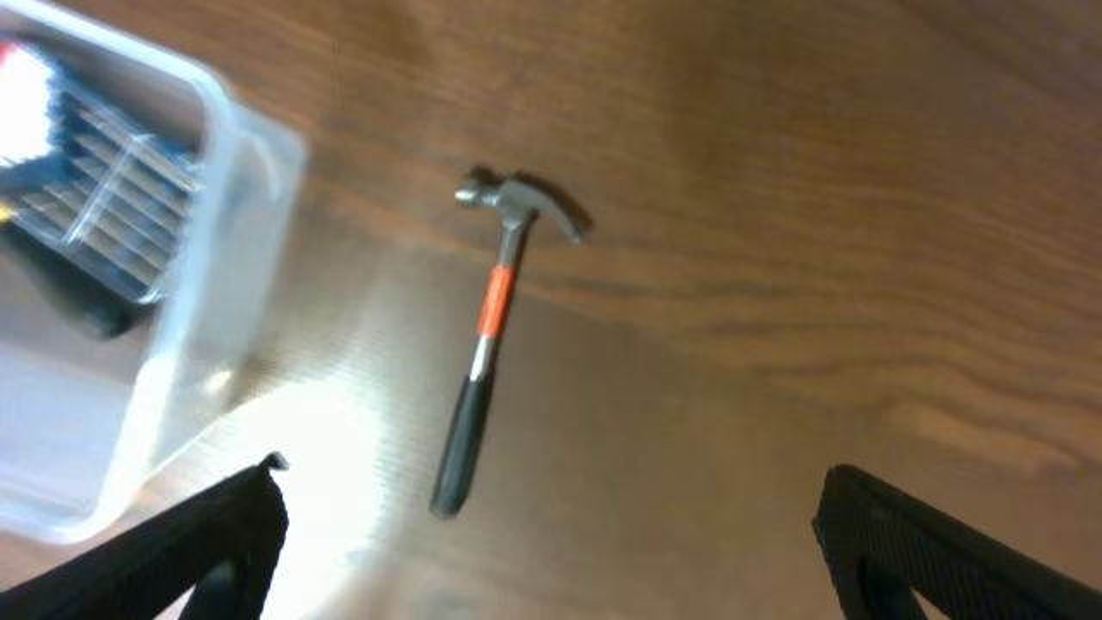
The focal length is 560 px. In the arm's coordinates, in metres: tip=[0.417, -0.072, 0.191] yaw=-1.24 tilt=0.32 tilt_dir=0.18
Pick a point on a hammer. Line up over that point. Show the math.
Hammer: pixel (519, 200)
Spot straight below the gripper: (528, 330)
Gap right in the picture ≈ -0.004 m
Gap up in the picture ≈ 0.067 m
Picture right, in the arm's axes = (cos(yaw), sin(yaw)) = (cos(-1.24), sin(-1.24)) = (0.325, -0.946)
Picture up, in the arm's axes = (-sin(yaw), cos(yaw)) = (0.946, 0.325)
Move = gap right × picture right + gap up × picture up = -0.004 × (0.325, -0.946) + 0.067 × (0.946, 0.325) = (0.062, 0.026) m
Target = tip + move = (0.417, -0.072) + (0.062, 0.026) = (0.479, -0.046) m
Distance to move = √(0.062² + 0.026²) = 0.067 m
Lined up to begin with (within 0.02 m)? 0.067 ≥ 0.02, so no
